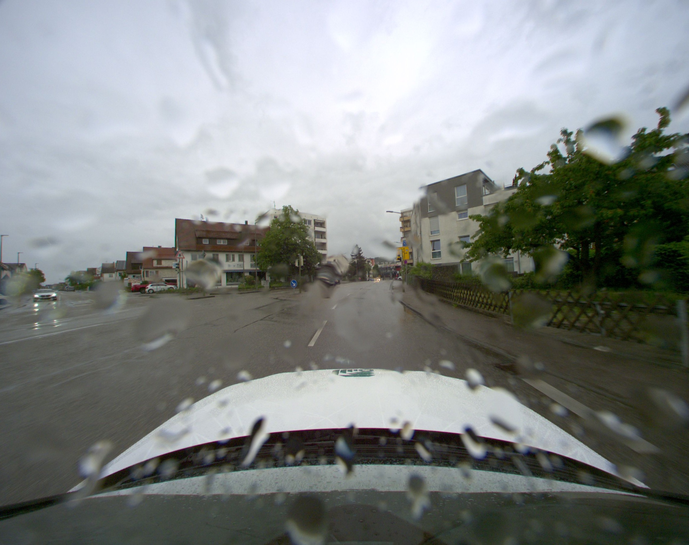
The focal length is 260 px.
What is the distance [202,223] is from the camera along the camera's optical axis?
4853 centimetres

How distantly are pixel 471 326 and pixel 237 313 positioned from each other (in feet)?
29.5

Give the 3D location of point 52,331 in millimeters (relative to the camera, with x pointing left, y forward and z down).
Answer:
(9660, 8390, 1931)

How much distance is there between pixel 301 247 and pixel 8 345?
37.1 m

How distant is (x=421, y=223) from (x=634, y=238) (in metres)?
23.0

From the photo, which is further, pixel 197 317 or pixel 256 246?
pixel 256 246

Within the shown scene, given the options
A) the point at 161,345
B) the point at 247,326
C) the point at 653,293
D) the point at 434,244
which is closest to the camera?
the point at 653,293

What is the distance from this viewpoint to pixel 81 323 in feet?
32.7

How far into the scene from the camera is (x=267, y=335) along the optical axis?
657 cm

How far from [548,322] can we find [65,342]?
492 inches

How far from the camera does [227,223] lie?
51312mm

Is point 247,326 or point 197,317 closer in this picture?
point 247,326

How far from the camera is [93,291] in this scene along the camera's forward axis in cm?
7417

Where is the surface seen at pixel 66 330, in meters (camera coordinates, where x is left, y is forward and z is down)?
(9.18, 8.37, 1.92)

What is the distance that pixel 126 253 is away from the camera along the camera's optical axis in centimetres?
7341

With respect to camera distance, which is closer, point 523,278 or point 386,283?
point 523,278

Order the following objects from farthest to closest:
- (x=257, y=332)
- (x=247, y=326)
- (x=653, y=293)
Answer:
(x=247, y=326)
(x=257, y=332)
(x=653, y=293)

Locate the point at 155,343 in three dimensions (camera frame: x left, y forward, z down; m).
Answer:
(4.64, 6.19, 1.72)

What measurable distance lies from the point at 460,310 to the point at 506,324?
2204 mm

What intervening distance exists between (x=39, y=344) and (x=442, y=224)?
103 feet

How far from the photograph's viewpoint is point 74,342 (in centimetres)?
658

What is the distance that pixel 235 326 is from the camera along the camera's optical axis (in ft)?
26.2

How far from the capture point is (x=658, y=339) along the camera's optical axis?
12.4 feet
